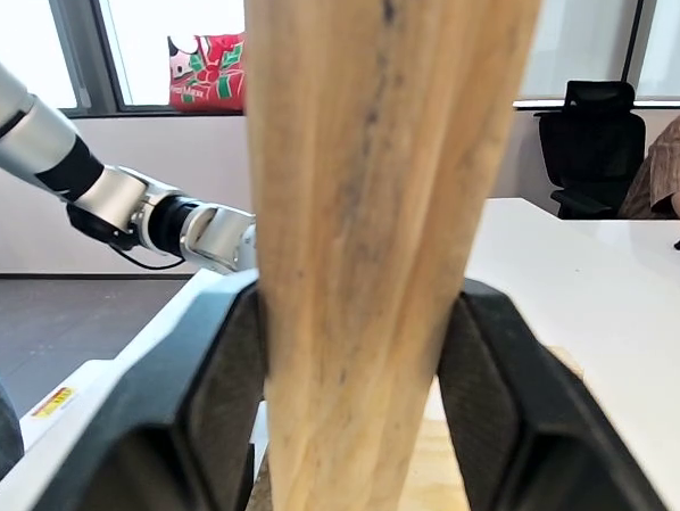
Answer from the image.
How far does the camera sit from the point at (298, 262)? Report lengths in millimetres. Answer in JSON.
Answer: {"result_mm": 70}
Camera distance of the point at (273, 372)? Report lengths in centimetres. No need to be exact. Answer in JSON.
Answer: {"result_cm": 8}
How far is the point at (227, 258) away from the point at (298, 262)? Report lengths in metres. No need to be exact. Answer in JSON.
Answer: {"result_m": 0.27}
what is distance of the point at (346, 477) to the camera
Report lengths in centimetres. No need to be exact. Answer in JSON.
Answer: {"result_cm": 9}
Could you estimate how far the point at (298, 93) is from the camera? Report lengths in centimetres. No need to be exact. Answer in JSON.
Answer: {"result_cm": 6}
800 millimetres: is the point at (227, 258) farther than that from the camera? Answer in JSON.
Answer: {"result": false}
